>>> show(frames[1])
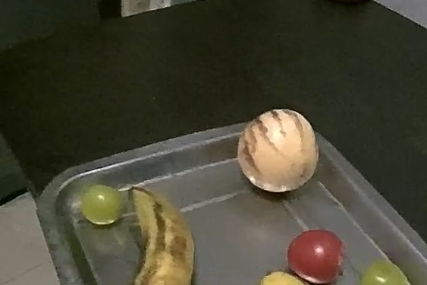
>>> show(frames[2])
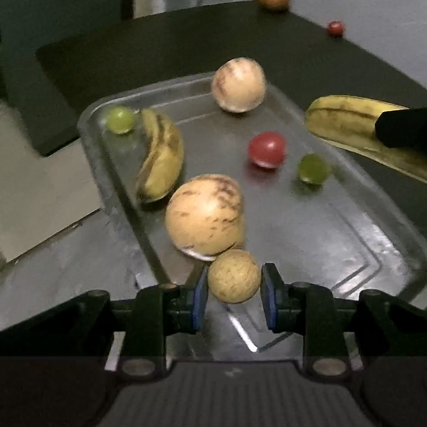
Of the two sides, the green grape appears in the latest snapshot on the right.
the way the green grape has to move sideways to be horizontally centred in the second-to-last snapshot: right.
